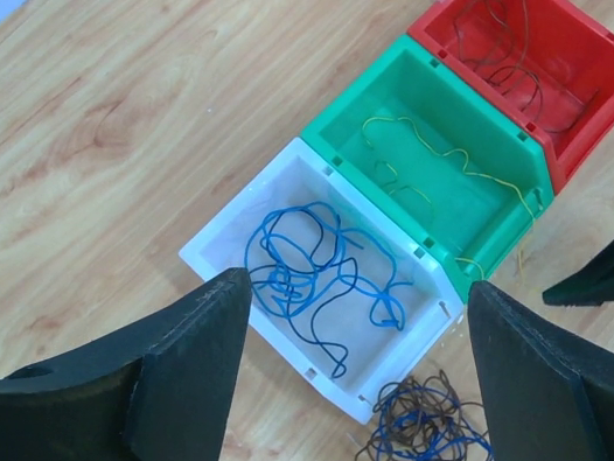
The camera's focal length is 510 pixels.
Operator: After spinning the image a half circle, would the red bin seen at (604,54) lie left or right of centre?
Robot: Left
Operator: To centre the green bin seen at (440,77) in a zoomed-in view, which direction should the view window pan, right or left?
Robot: Right
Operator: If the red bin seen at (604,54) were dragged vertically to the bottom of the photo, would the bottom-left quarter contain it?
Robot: No
